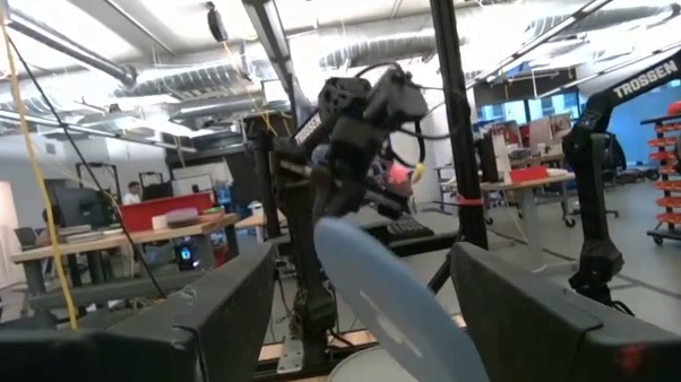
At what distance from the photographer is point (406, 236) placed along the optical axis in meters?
1.292

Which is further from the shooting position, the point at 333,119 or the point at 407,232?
the point at 407,232

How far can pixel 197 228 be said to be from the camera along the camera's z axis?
2.261 meters

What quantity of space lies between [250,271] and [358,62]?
190.62 inches

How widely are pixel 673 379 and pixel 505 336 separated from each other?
38 mm

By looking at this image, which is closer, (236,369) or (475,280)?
(236,369)

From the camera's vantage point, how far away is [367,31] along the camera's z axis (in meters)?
4.317

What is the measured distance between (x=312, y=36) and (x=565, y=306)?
4622 mm

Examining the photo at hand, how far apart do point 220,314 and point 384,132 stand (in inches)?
16.07

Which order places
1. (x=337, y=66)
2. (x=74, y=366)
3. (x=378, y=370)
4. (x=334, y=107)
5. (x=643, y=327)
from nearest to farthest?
(x=74, y=366)
(x=643, y=327)
(x=334, y=107)
(x=378, y=370)
(x=337, y=66)

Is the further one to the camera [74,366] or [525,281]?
[525,281]

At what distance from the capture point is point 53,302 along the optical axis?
245.8cm

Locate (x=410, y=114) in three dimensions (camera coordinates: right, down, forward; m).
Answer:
(0.087, -0.095, 0.462)

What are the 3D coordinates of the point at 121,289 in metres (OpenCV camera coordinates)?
(-1.515, 0.685, 2.490)

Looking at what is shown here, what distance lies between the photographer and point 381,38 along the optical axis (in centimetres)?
430.9

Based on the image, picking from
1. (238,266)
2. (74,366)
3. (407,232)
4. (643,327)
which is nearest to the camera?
(74,366)

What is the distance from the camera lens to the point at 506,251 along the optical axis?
385.7 cm

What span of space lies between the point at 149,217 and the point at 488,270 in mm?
2768

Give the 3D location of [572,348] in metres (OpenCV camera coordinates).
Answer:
(0.039, 0.027, 0.062)

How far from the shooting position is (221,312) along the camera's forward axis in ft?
0.214

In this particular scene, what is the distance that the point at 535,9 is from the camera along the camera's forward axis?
4.177 m

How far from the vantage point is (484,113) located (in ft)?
18.630

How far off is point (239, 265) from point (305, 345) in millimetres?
767
